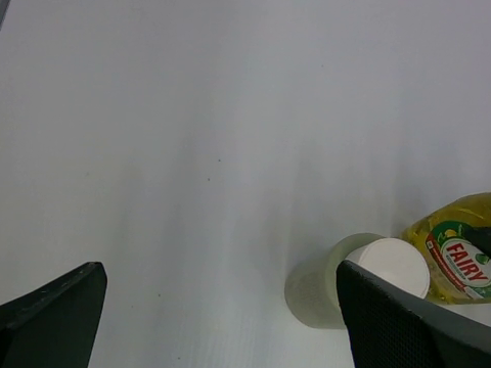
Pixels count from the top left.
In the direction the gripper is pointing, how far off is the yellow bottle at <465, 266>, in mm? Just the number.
102

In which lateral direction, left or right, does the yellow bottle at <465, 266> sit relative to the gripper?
right

